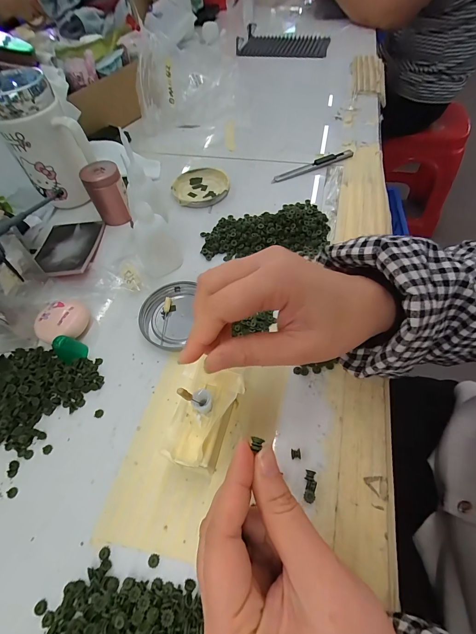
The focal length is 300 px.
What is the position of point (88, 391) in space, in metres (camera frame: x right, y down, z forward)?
(-0.134, 0.067, 0.267)

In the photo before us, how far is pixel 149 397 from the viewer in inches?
10.30

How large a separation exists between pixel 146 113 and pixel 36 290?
379 millimetres

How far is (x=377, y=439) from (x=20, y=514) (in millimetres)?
273

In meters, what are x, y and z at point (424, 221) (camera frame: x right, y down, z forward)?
(0.850, -0.434, 1.364)

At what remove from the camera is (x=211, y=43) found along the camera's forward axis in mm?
834

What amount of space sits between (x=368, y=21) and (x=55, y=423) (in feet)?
4.087

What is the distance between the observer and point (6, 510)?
221mm

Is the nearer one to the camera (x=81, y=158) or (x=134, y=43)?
(x=81, y=158)

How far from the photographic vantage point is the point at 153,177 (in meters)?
0.447

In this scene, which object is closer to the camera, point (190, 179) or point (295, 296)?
point (295, 296)

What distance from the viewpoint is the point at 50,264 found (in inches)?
13.34

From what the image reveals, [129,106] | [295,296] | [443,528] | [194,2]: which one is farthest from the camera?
[194,2]

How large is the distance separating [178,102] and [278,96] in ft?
1.650

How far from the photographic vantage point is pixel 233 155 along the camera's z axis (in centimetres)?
47.0

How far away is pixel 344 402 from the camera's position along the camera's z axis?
9.78 inches

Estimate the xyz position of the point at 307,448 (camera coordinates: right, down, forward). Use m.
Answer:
(0.054, 0.102, 0.230)

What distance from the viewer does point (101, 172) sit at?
1.152 ft

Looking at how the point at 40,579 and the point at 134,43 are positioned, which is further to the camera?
the point at 134,43

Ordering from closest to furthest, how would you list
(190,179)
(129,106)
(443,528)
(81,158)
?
(443,528)
(81,158)
(190,179)
(129,106)

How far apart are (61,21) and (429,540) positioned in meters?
1.073

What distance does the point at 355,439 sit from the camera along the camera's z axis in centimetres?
23.3

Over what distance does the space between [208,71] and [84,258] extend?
1.480 feet
